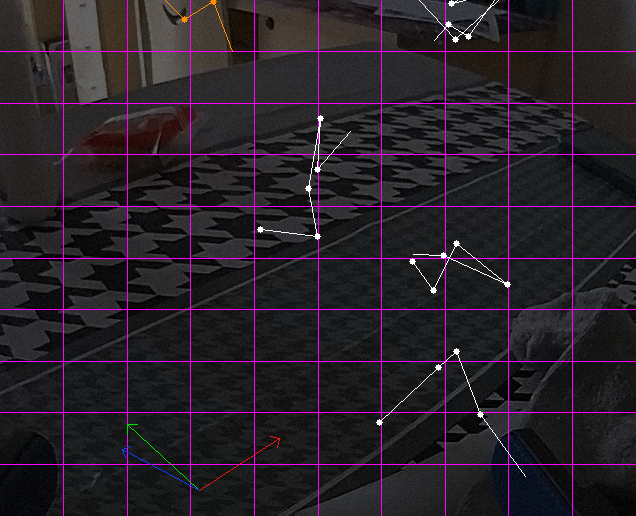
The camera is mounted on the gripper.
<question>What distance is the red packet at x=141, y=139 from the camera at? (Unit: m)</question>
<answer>Approx. 0.318 m.</answer>
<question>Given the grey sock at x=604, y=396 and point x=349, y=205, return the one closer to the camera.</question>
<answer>The grey sock at x=604, y=396.</answer>
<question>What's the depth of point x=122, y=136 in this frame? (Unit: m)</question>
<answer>Approx. 0.320 m.</answer>
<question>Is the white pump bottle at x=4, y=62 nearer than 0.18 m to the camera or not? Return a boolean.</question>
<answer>False</answer>
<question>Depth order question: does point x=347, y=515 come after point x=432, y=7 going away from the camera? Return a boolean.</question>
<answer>False</answer>
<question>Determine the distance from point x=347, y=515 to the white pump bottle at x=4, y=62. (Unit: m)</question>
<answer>Approx. 0.256 m.</answer>
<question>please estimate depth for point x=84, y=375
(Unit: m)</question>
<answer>Approx. 0.191 m.</answer>
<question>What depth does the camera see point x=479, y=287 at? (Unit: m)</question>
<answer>Approx. 0.250 m.</answer>
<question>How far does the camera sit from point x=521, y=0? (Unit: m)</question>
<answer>Approx. 0.995 m.</answer>
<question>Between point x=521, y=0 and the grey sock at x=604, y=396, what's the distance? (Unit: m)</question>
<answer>Approx. 1.086 m.</answer>
